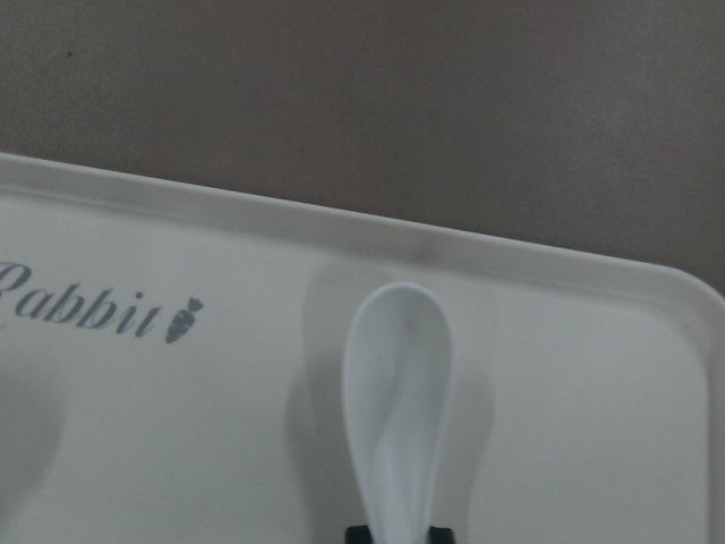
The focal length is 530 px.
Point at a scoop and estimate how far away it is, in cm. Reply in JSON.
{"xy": [397, 367], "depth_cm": 16.9}
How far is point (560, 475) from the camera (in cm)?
17.4
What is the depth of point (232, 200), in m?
0.188
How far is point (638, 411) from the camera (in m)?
0.182
